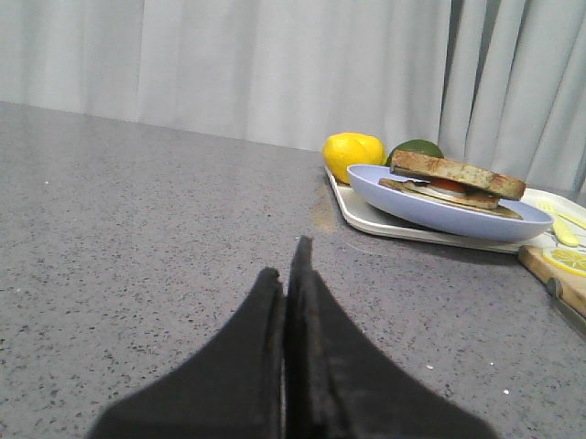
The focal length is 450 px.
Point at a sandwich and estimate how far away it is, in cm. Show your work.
Pixel: (461, 185)
Opposite edges: (390, 168), (520, 199)
Size in pixels = sqrt((520 - 390)**2 + (199 - 168)**2) = 134 px
True size ~ 13.5 cm
Depth = focal length * true size / size in pixels = 450 * 13.5 / 134 = 45.3 cm
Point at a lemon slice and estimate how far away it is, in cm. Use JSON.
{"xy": [569, 260], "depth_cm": 42.2}
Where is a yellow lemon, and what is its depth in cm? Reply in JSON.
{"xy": [344, 150], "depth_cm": 57.8}
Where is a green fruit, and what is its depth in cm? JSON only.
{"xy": [417, 145], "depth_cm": 65.3}
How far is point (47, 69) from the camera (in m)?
0.738
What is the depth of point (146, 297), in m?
0.291
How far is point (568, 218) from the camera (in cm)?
62.6
